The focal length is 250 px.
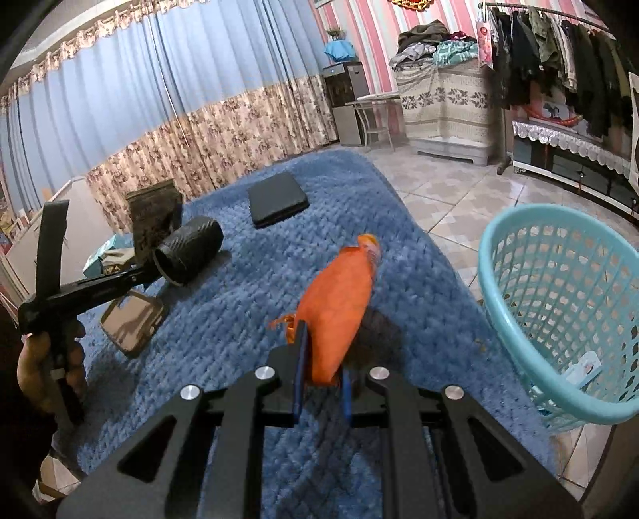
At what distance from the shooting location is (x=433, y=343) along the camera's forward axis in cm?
13.1

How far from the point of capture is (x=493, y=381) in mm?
100

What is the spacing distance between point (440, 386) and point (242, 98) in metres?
2.803

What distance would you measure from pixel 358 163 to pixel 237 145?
236.8 cm

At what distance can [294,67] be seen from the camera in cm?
216.3

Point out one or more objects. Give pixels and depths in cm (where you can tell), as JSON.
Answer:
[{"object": "teal basket", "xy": [559, 304]}, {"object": "blue rug", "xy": [240, 288], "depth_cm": 22.5}]

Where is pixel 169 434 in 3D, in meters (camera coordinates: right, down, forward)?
(-0.043, 0.049, 0.047)

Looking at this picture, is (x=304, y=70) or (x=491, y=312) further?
(x=304, y=70)

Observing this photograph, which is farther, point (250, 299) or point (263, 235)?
point (263, 235)

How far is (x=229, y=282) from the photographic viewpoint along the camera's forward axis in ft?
0.780

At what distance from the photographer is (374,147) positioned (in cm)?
240.1

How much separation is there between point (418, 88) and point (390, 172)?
0.782 meters

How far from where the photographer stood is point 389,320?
15.2 centimetres

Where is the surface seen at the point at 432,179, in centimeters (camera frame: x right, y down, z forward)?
(75.6, -55.8, 146.8)

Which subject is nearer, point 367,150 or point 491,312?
point 491,312

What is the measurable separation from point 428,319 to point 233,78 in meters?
2.794

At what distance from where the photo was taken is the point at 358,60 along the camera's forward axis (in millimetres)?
2082

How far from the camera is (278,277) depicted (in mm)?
221
